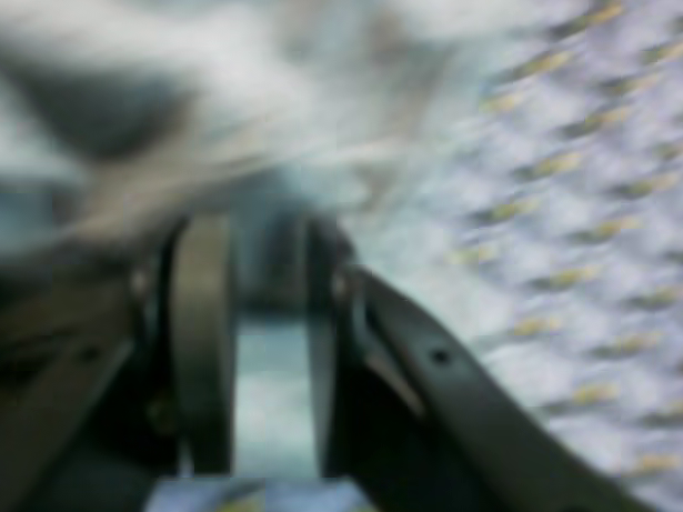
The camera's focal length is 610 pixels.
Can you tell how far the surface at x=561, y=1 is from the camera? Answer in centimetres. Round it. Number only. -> 25
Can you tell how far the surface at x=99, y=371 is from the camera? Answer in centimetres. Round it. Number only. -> 8
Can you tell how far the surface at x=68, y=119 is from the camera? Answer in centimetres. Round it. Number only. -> 14
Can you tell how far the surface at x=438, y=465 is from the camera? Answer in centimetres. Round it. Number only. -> 7
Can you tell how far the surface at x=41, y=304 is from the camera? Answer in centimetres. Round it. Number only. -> 12
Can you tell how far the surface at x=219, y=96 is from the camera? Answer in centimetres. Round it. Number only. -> 15
